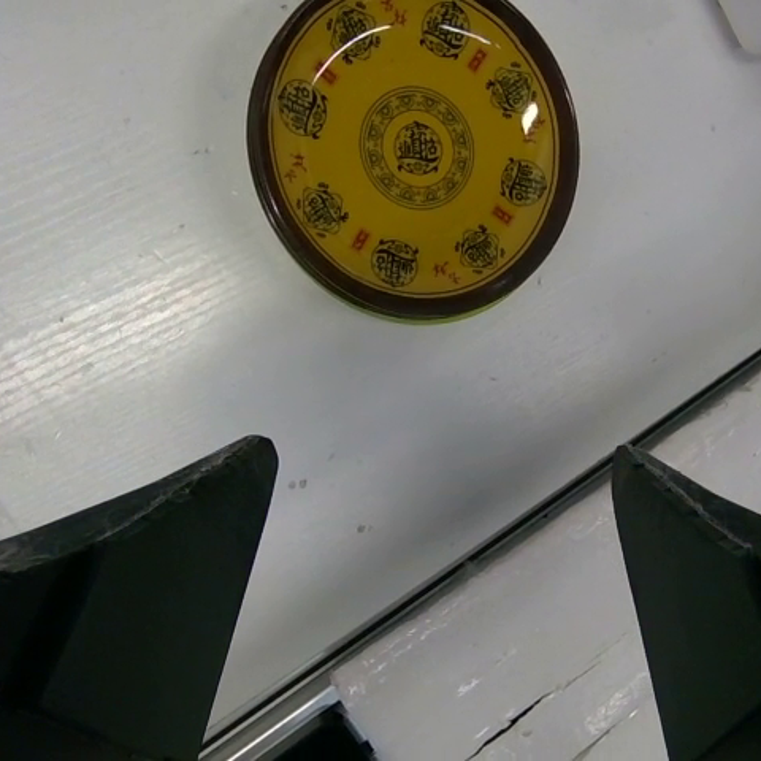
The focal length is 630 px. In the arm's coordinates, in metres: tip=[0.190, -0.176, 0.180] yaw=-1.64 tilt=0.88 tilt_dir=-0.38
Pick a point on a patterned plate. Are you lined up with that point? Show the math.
Patterned plate: pixel (413, 126)
Spot straight below the gripper: (335, 400)
Offset right in the picture ≈ 0.031 m
Offset up in the picture ≈ 0.126 m
Picture right, in the arm's axes = (cos(yaw), sin(yaw)) = (cos(-1.64), sin(-1.64)) = (-0.069, -0.998)
Picture up, in the arm's axes = (-sin(yaw), cos(yaw)) = (0.998, -0.069)
Move = offset right * picture right + offset up * picture up = 0.031 * (-0.069, -0.998) + 0.126 * (0.998, -0.069) = (0.124, -0.040) m
Goal = tip + move = (0.190, -0.176) + (0.124, -0.040) = (0.314, -0.216) m
Length of the move = sqrt(0.124^2 + (-0.040)^2) = 0.130 m
Lined up (within 0.02 m)? 0.130 >= 0.02, so no
